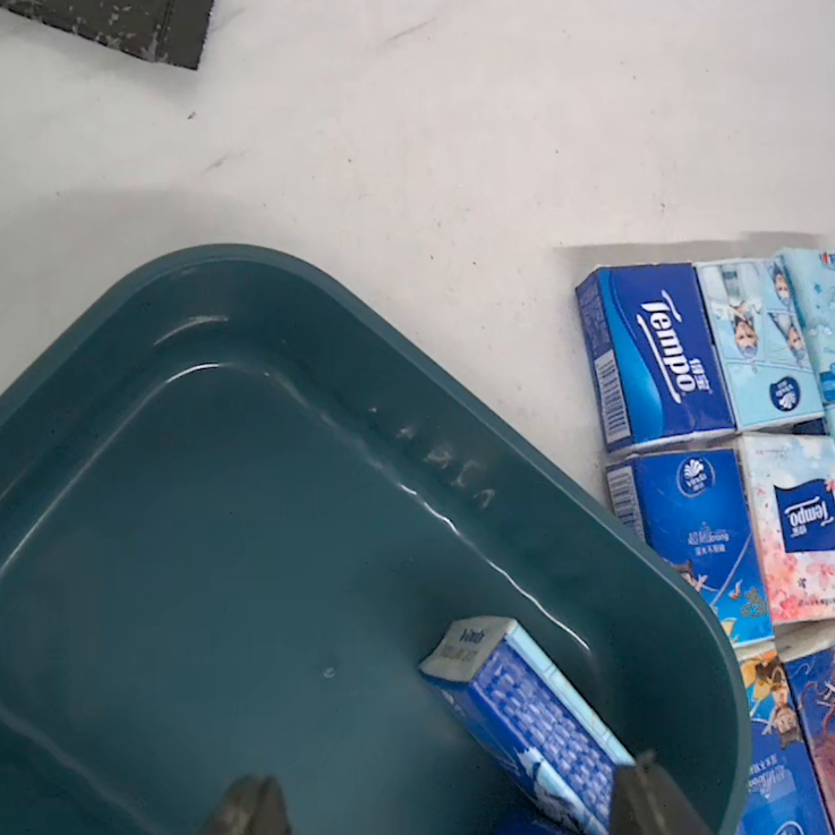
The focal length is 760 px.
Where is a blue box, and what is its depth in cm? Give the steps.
Position in the image: (644, 321)
Edges: (635, 267), (671, 442)
Apparent size = √((671 − 635)² + (442 − 267)²) = 179 px
Physical size ≈ 7.1 cm
Distance = focal length × physical size / apparent size = 760 × 7.1 / 179 = 30.1 cm
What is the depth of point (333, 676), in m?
0.27
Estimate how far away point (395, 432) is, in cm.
27.6
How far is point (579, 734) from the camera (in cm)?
23.8
